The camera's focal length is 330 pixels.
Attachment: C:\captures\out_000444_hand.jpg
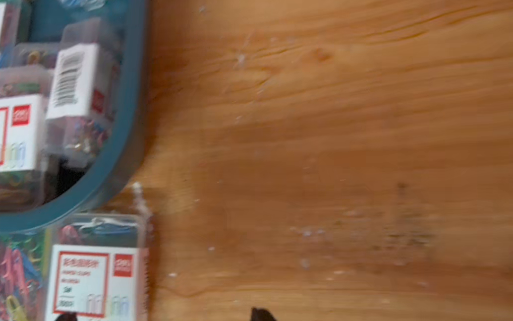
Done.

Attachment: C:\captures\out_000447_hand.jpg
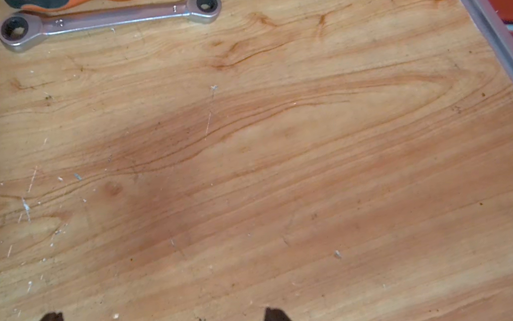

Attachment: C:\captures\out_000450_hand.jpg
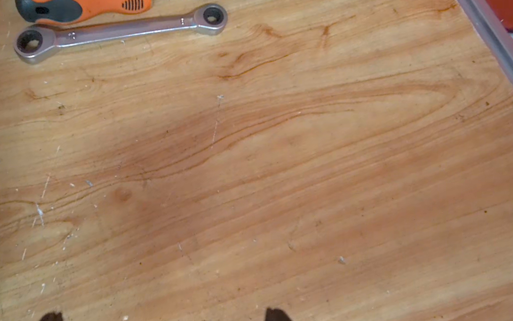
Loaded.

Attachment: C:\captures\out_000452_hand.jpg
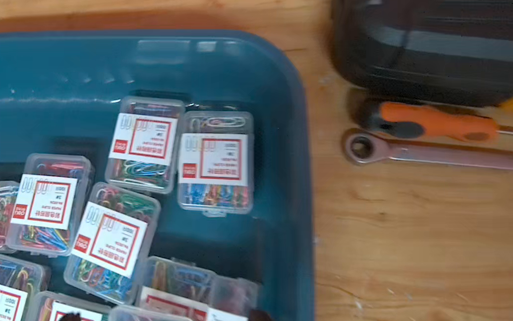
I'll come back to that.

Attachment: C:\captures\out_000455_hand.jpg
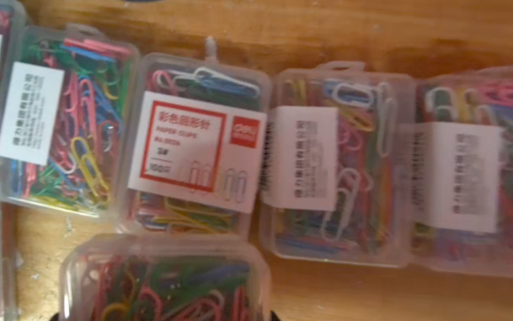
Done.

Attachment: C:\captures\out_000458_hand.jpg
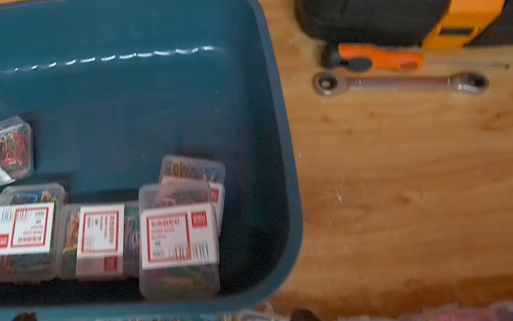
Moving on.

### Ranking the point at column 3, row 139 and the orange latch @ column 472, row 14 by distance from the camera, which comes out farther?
Farther: the orange latch @ column 472, row 14

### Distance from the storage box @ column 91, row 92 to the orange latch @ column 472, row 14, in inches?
Somewhere around 13.2in.

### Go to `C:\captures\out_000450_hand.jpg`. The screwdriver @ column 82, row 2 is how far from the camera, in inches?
7.2in.

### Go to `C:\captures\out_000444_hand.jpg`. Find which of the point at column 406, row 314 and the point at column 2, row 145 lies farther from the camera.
Farther: the point at column 406, row 314

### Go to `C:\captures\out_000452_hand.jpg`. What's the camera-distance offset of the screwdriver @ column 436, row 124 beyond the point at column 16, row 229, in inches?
Roughly 2.2in.

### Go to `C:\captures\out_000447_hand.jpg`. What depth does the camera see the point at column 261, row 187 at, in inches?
7.8in from the camera.

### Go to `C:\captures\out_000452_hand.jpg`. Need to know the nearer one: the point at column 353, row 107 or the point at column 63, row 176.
That would be the point at column 63, row 176.

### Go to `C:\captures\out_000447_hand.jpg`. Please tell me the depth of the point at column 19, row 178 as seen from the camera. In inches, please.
It's 6.2in away.

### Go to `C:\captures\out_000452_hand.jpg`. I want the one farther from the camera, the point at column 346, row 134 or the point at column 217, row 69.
I'd go with the point at column 346, row 134.

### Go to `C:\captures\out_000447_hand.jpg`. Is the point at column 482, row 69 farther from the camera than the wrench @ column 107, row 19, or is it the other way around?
The farther one is the point at column 482, row 69.

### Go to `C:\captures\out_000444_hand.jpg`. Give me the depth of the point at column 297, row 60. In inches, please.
The camera is 8.3in from the point at column 297, row 60.

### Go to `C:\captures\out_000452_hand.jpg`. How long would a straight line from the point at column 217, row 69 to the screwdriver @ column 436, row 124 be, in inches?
About 6.0in.

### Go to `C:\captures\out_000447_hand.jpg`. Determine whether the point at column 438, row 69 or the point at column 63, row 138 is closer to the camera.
The point at column 63, row 138.

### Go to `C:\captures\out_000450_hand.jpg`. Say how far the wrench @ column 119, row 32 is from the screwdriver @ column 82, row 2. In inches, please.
Estimated: 1.1in.

